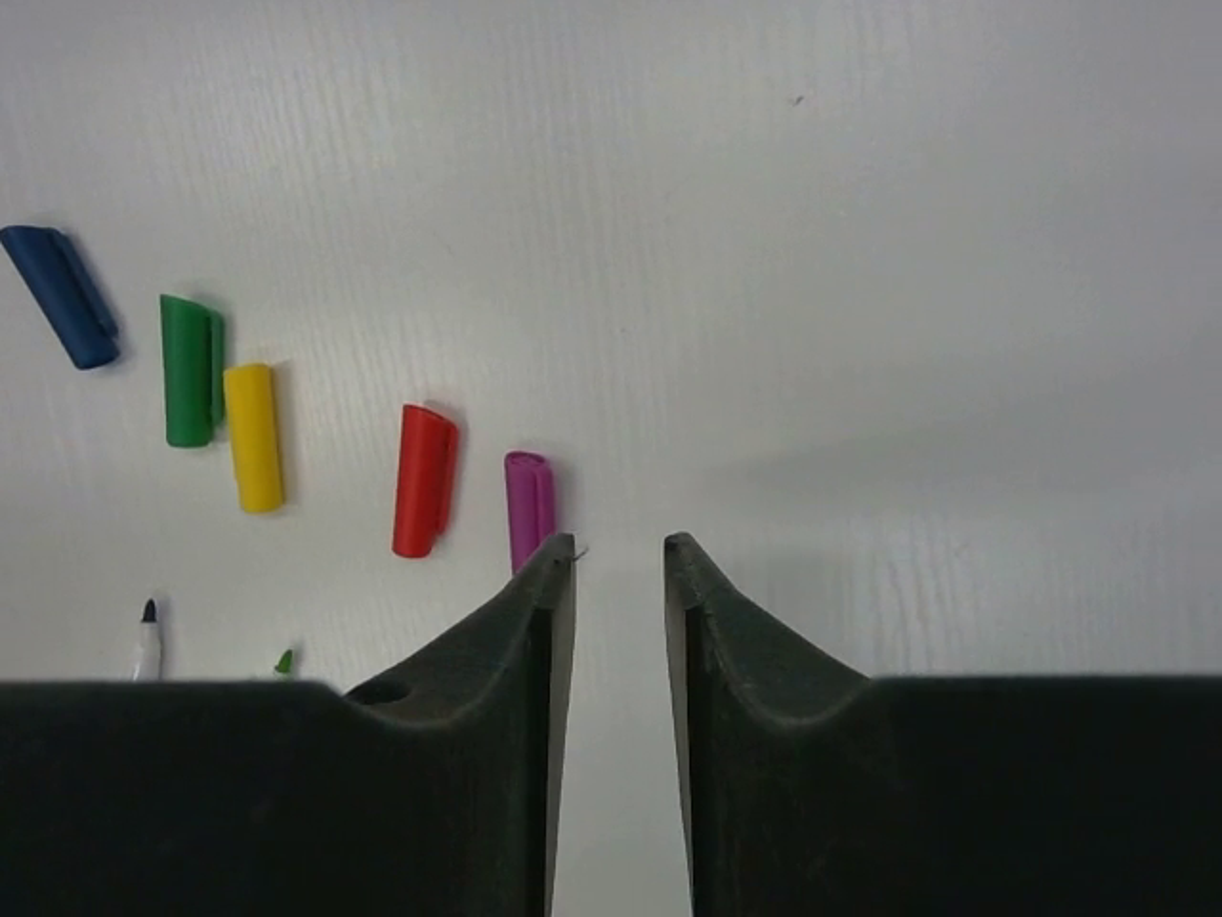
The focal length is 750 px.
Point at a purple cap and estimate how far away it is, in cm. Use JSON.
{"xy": [529, 501], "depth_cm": 19.8}
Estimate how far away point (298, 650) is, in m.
0.224
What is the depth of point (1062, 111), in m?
0.174
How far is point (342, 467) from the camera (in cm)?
21.2
